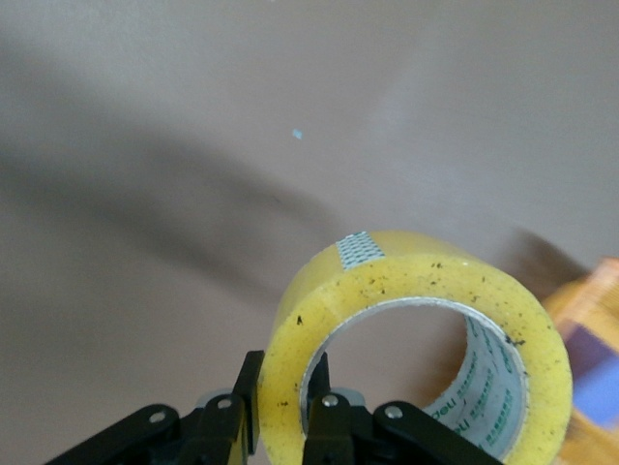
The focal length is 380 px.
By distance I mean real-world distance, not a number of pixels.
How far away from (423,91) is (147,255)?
309 millimetres

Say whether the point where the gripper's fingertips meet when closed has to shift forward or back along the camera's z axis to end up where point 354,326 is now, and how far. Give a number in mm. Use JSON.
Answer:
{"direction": "forward", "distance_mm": 223}

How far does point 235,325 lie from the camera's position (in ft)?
1.258

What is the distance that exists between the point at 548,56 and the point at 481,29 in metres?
0.070

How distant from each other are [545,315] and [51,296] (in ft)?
1.387

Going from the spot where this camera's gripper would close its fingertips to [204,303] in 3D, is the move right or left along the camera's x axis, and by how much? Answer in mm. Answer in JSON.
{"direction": "left", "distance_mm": 98}

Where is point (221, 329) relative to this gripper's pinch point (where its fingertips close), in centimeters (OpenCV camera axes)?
(-8.3, 3.9, 22.0)

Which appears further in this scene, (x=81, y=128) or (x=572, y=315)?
(x=81, y=128)

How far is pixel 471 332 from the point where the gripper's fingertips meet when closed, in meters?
0.084

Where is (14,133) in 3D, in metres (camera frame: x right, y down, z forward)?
(-0.277, -0.094, 0.346)

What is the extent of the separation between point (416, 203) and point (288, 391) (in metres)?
0.275

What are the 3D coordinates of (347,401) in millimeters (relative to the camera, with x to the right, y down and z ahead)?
(11, 53, 118)

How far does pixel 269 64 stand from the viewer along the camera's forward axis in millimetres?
343

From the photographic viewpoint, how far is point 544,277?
38.0 cm

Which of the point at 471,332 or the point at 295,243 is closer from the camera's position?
the point at 471,332

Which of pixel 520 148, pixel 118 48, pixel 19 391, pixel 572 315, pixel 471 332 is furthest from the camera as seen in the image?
pixel 19 391

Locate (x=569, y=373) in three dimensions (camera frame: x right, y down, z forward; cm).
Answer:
(8.7, 4.7, 12.5)

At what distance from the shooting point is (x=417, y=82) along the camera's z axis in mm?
350

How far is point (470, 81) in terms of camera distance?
351 mm

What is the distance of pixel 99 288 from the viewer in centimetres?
37.4

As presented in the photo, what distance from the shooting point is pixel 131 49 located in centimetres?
33.7

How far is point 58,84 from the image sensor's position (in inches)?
13.40

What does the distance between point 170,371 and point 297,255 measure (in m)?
0.182

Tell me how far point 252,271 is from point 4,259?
0.798ft

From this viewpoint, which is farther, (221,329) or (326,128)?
(221,329)

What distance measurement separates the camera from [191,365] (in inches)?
15.32

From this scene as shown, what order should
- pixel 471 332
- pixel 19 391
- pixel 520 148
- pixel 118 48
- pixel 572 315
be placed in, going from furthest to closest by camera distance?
pixel 19 391 > pixel 520 148 > pixel 118 48 > pixel 572 315 > pixel 471 332
